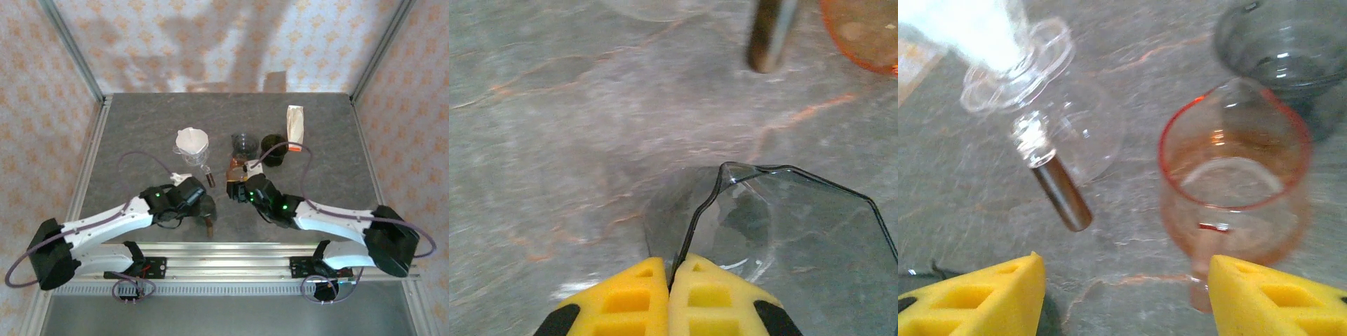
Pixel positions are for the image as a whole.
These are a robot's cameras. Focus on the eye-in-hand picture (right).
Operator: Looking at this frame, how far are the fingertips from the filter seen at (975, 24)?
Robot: About 15.5 cm from the filter seen at (975, 24).
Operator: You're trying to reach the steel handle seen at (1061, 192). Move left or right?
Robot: I'd say left.
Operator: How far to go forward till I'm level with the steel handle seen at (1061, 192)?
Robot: 9.6 cm along the approach axis.
